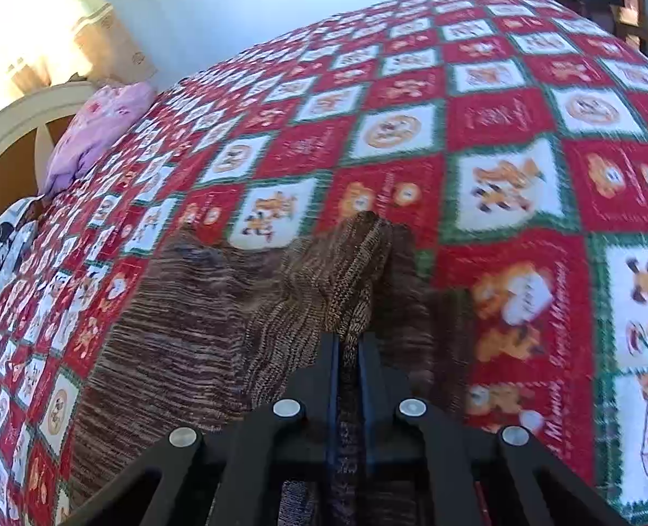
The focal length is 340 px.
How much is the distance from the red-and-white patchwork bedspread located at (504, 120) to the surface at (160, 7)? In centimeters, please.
Around 260.3 cm.
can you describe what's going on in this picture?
a black two-fingered gripper is pinching a brown striped piece of fabric on a bed. the bed is covered with a red and white checkered spread with green borders and little cartoon animals. a pink bundle of cloth sits near the far left edge, by a curved headboard-like shape.
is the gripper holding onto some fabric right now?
yes, it is
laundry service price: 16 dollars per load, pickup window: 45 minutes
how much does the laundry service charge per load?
it charges 16 dollars per load.
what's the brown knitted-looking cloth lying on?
the patterned bedspread
